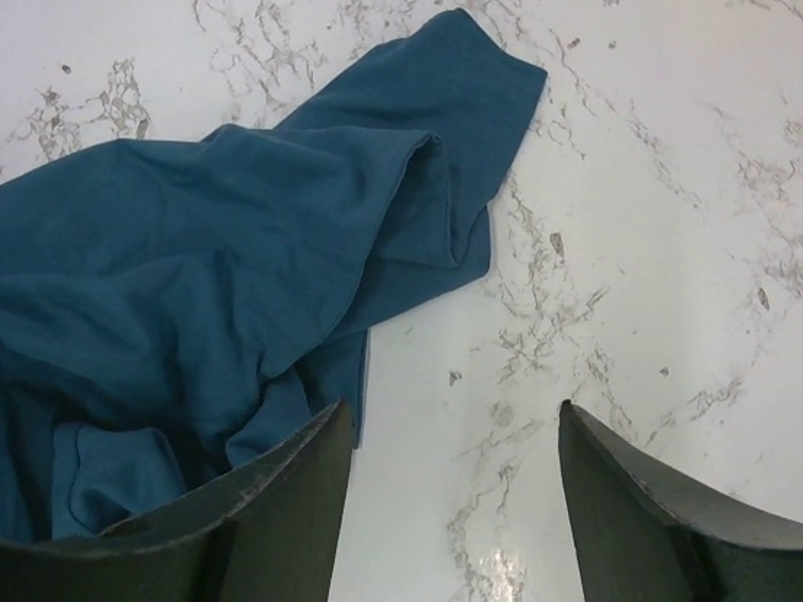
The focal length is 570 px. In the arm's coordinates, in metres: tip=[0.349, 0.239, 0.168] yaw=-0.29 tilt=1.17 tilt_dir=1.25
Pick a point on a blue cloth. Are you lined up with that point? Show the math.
Blue cloth: pixel (179, 276)
Going straight down, the gripper lands at: (436, 466)
Offset right in the picture ~ -0.119 m
Offset up in the picture ~ 0.080 m
Picture right, in the arm's axes = (cos(yaw), sin(yaw)) = (cos(-0.29), sin(-0.29)) = (0.958, -0.286)
Picture up, in the arm's axes = (-sin(yaw), cos(yaw)) = (0.286, 0.958)
Move = offset right * picture right + offset up * picture up = -0.119 * (0.958, -0.286) + 0.080 * (0.286, 0.958) = (-0.091, 0.111) m
New position = tip + move = (0.349, 0.239) + (-0.091, 0.111) = (0.258, 0.350) m
Length of the move = sqrt((-0.091)**2 + 0.111**2) = 0.144 m
Lined up (within 0.02 m)? 0.144 >= 0.02, so no
